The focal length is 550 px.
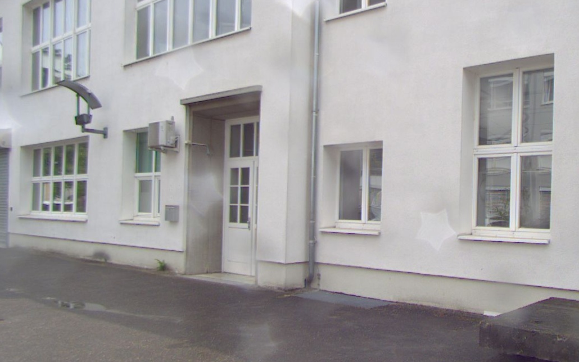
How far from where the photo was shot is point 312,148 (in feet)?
32.6

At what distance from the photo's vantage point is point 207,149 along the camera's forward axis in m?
12.2

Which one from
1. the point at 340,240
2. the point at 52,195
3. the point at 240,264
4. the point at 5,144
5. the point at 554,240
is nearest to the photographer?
the point at 554,240

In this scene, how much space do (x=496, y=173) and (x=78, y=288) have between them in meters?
7.34

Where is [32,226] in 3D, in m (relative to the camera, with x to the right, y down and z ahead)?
(-7.57, 1.33, 17.78)

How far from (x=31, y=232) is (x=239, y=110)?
942cm

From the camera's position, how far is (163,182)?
41.3 feet

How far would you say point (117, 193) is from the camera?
14.1m

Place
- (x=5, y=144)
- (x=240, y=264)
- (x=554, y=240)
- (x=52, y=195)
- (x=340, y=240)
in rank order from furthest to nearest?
(x=5, y=144), (x=52, y=195), (x=240, y=264), (x=340, y=240), (x=554, y=240)

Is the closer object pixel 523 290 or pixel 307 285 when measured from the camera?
pixel 523 290

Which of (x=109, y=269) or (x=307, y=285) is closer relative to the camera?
(x=307, y=285)

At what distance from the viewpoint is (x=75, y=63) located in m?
16.8

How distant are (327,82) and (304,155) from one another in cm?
131

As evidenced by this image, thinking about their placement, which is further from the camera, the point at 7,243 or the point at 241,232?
the point at 7,243

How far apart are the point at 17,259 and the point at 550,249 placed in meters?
12.2

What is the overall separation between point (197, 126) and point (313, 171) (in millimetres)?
3358

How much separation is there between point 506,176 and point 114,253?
9898 millimetres

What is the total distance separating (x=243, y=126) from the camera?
521 inches

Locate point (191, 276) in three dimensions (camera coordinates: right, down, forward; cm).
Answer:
(-182, 175, 1081)

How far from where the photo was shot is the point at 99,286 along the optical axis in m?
10.1

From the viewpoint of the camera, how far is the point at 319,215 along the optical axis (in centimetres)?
991

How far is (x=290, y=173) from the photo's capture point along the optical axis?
9.87 meters

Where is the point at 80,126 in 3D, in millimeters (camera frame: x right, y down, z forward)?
(-4972, -1246, 14308)
